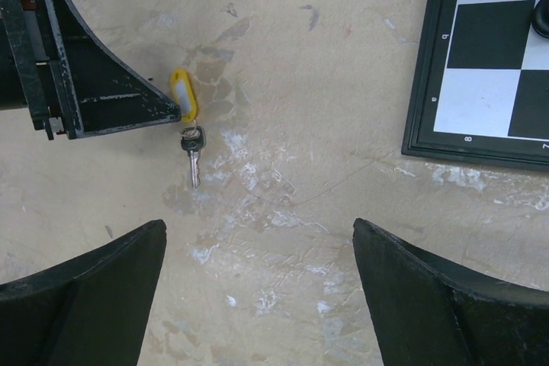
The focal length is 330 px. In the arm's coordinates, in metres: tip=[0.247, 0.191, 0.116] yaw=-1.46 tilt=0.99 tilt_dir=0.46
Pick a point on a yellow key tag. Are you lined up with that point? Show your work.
Yellow key tag: at (181, 84)
Spot straight below the gripper: (322, 235)
Gap right in the picture ≈ -0.117 m
Gap up in the picture ≈ 0.128 m
Picture right, in the arm's axes = (cos(yaw), sin(yaw)) = (cos(-1.46), sin(-1.46)) = (0.111, -0.994)
Picture up, in the arm's axes = (-sin(yaw), cos(yaw)) = (0.994, 0.111)
Move = gap right * picture right + gap up * picture up = -0.117 * (0.111, -0.994) + 0.128 * (0.994, 0.111) = (0.114, 0.131) m
Goal = tip + move = (0.247, 0.191) + (0.114, 0.131) = (0.361, 0.322) m
Length of the move = sqrt(0.114^2 + 0.131^2) = 0.174 m
Lined up (within 0.02 m)? 0.174 >= 0.02, so no
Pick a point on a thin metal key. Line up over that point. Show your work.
Thin metal key: at (192, 133)
Spot straight below the gripper: (322, 235)
Gap right in the picture ≈ -0.109 m
Gap up in the picture ≈ 0.085 m
Picture right, in the arm's axes = (cos(yaw), sin(yaw)) = (cos(-1.46), sin(-1.46)) = (0.111, -0.994)
Picture up, in the arm's axes = (-sin(yaw), cos(yaw)) = (0.994, 0.111)
Move = gap right * picture right + gap up * picture up = -0.109 * (0.111, -0.994) + 0.085 * (0.994, 0.111) = (0.072, 0.118) m
Goal = tip + move = (0.247, 0.191) + (0.072, 0.118) = (0.319, 0.309) m
Length of the move = sqrt(0.072^2 + 0.118^2) = 0.138 m
Lined up to begin with (within 0.02 m)? 0.138 >= 0.02, so no
